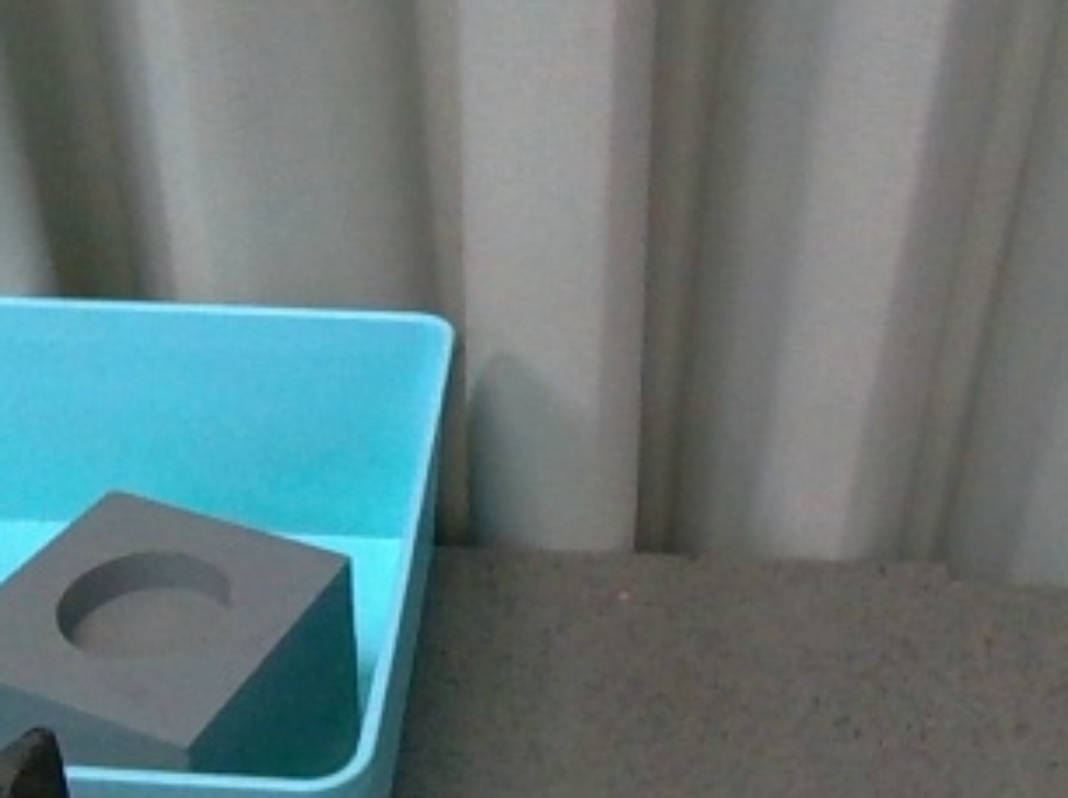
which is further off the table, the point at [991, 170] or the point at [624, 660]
The point at [991, 170]
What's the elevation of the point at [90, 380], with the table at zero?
7.3 cm
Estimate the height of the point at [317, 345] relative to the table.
9.1 cm
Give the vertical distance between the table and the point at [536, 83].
19.5 cm
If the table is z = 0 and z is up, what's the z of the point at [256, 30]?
20.7 cm
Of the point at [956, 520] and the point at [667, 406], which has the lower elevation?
The point at [956, 520]
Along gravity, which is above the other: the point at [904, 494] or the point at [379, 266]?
The point at [379, 266]
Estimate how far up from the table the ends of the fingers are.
26.5 cm
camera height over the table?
33.7 cm
